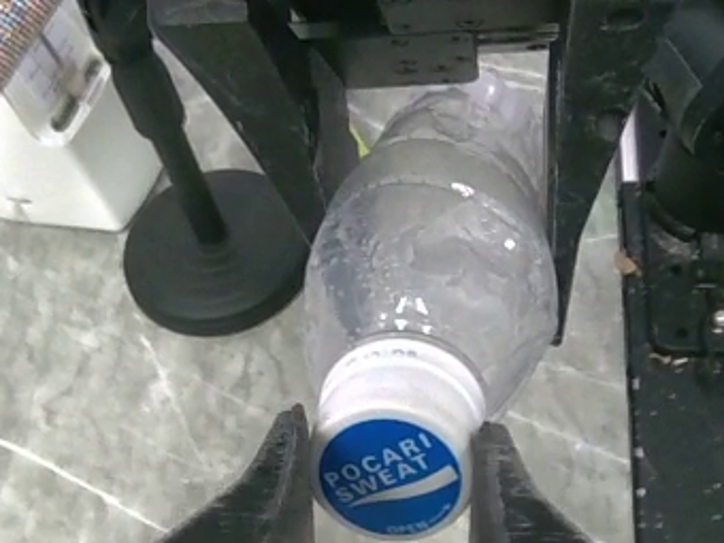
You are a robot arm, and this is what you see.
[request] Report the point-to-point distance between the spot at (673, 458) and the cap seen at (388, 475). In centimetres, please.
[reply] The estimated distance from the cap seen at (388, 475) to the spot at (673, 458) is 32.5 cm.
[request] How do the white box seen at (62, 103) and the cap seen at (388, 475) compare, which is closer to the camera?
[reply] Checking the white box seen at (62, 103) against the cap seen at (388, 475), the one with less depth is the cap.
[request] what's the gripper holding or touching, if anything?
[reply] it looks like it's gripping the blue and white cap of a pocari sweat bottle.
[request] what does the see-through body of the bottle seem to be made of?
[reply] it looks like clear plastic.
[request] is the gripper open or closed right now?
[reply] it's partly open, with a gap between its two fingers.
